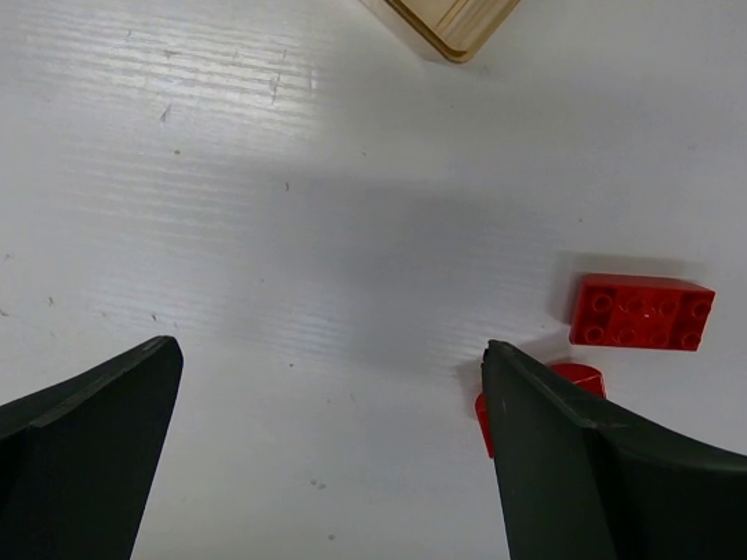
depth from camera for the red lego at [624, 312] 26 centimetres
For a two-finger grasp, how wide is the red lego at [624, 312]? 3 centimetres
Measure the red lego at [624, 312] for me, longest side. 6 centimetres
